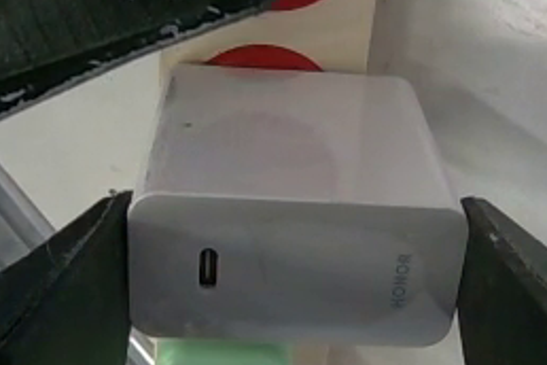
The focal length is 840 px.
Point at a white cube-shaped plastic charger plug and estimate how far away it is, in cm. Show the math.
Location: (295, 215)
Endpoints: (135, 199), (463, 213)
Apparent size = sqrt((463 - 135)^2 + (213 - 199)^2) = 328 px
True size ≈ 5.2 cm
Depth = focal length * true size / apparent size = 840 * 5.2 / 328 = 13.3 cm
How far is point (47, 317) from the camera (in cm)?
9.4
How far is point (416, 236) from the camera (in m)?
0.13
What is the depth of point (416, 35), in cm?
20.0
